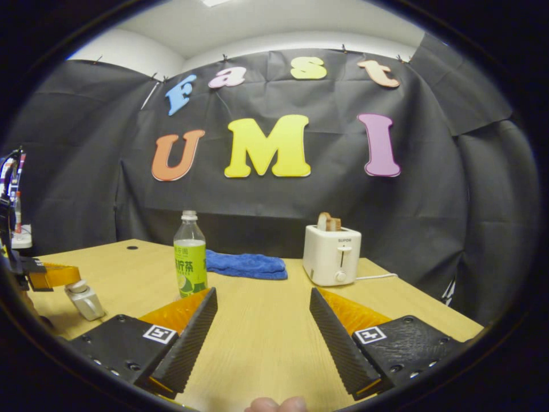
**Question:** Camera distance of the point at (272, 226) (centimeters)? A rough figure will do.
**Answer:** roughly 73 cm

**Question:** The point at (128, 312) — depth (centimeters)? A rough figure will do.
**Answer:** roughly 20 cm

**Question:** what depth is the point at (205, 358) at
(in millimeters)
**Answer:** roughly 148 mm

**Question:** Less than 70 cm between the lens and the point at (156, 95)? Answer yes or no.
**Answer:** no

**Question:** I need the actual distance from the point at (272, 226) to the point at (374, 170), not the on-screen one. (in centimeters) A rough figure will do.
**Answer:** roughly 49 cm

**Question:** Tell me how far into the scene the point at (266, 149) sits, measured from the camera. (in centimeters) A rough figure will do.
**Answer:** roughly 77 cm

